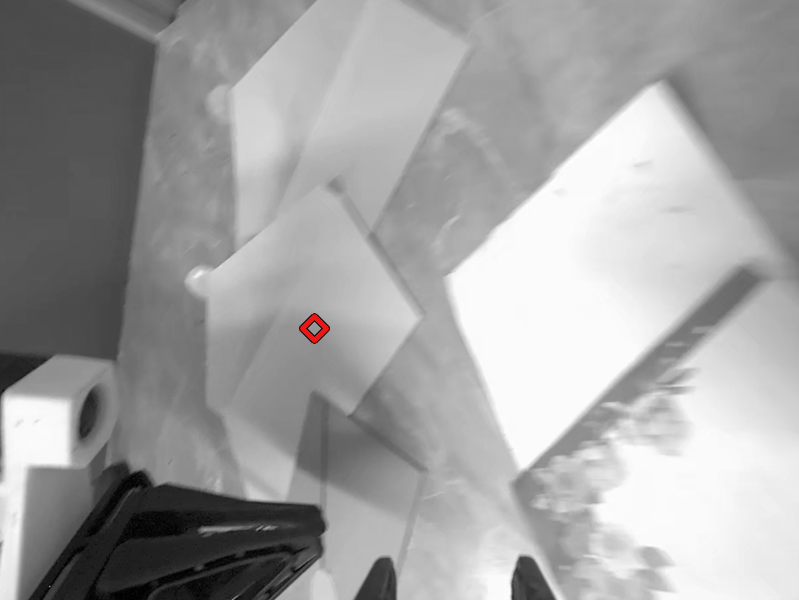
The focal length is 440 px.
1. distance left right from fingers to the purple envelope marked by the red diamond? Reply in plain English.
Measured left/right from the fingertips, the purple envelope marked by the red diamond sits 10.3 cm left.
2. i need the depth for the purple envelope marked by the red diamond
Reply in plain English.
From the lens, the purple envelope marked by the red diamond is about 31.9 cm away.
